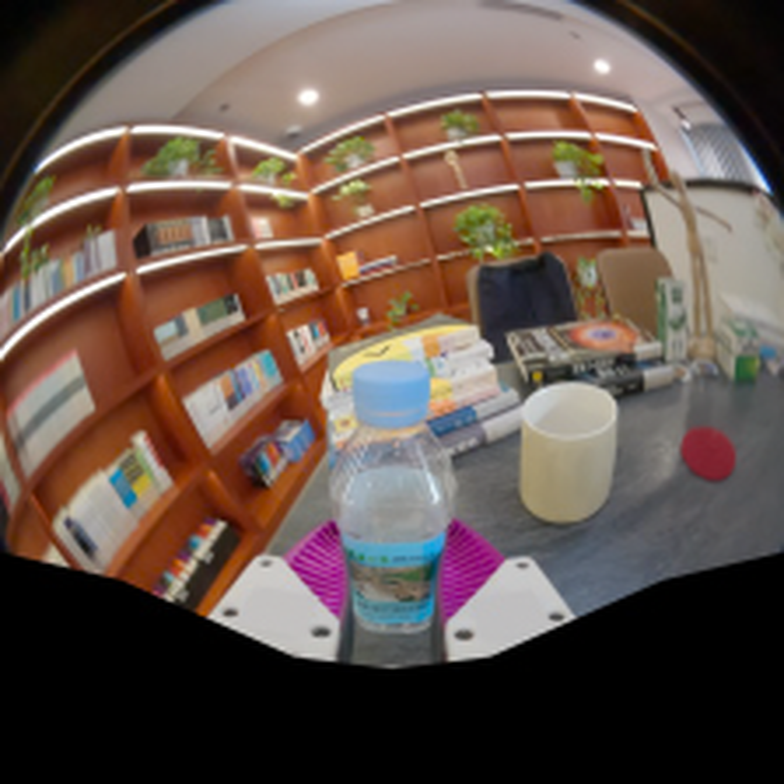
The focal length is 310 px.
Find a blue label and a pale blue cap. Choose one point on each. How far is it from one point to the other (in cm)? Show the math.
Blue label: pixel (393, 582), depth ≈ 10.4 cm
Pale blue cap: pixel (386, 393), depth ≈ 8.9 cm
Gap across the image ≈ 7.5 cm
Depth gap = 10.4 - 8.9 = 1.5 cm
Total distance = √(gap across the image² + depth gap²) = √(7.5² + 1.5²) = 7.6 cm
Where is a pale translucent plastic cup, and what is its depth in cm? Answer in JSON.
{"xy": [568, 470], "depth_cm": 18.0}
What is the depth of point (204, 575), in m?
0.934
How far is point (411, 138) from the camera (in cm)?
178.8
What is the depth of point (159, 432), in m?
1.088
